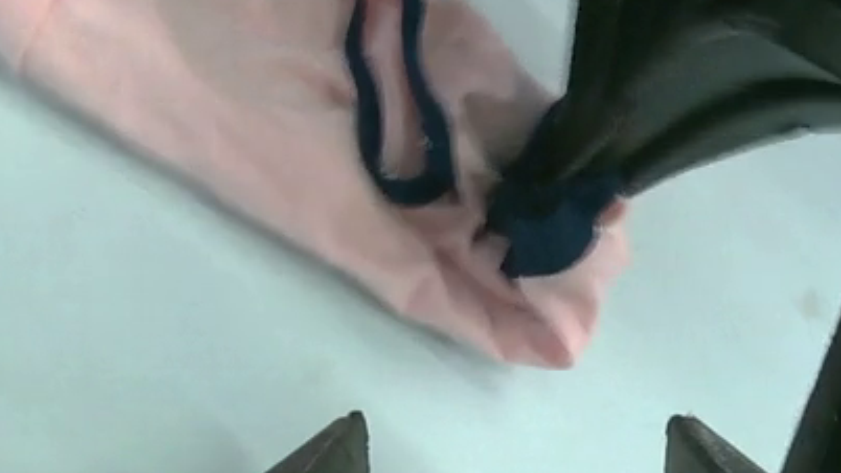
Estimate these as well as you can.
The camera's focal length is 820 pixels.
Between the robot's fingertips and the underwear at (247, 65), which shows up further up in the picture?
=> In the picture, the underwear at (247, 65) appears further up.
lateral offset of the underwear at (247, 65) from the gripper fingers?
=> Estimate: 7.1 cm to the left.
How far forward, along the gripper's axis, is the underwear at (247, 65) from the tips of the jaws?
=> I'd say 11.3 cm.
